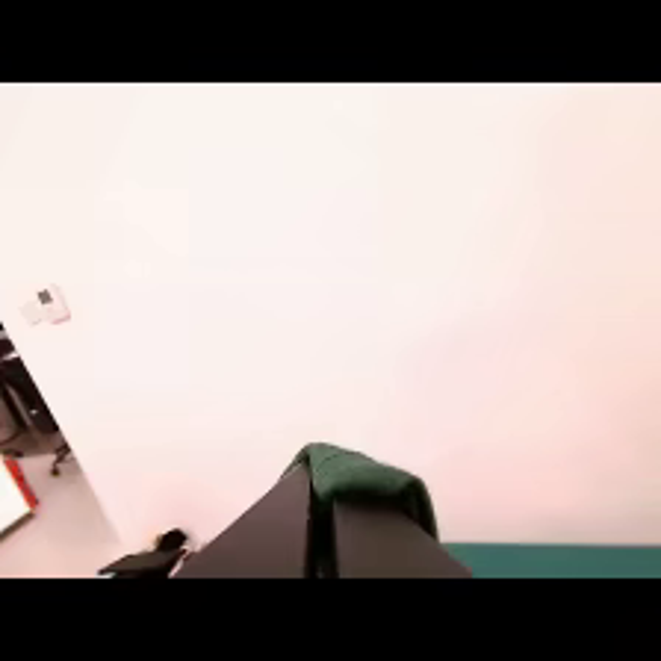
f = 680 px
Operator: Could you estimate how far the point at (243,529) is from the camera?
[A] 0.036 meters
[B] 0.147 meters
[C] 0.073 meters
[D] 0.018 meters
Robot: [B]
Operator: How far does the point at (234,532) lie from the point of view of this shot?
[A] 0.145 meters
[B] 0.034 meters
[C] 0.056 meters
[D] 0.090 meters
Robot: [A]
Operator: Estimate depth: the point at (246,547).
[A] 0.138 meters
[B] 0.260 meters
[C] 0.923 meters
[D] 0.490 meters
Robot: [A]
